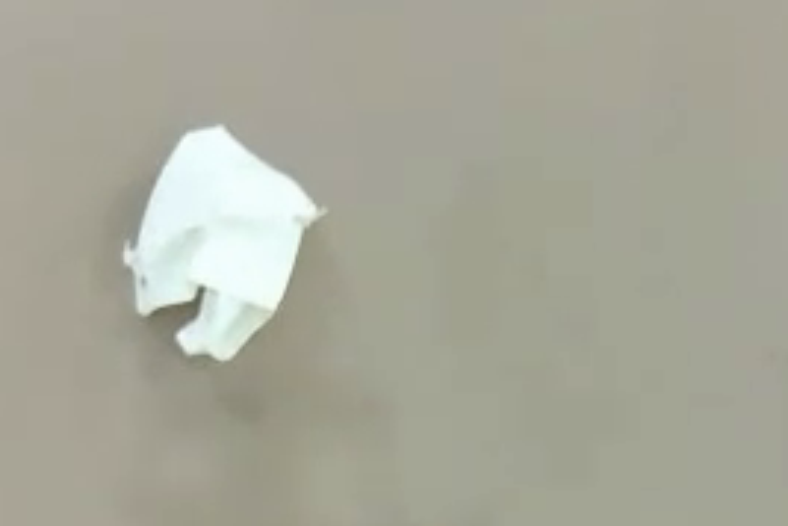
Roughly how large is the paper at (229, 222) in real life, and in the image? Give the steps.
Actual size ≈ 5.9 cm
Edge pixels: (165, 306), (270, 170)
Size in the image = √((270 − 165)² + (306 − 170)²) = 172 px
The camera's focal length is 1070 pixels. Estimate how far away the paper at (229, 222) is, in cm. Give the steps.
Distance = focal length × actual size / size in the image = 1070 × 5.9 / 172 = 36.7 cm
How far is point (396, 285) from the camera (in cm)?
39.5
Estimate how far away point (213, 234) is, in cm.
35.0
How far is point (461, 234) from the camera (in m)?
0.400
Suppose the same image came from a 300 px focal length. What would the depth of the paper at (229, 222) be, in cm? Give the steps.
Distance = focal length × actual size / size in the image = 300 × 5.9 / 172 = 10.3 cm
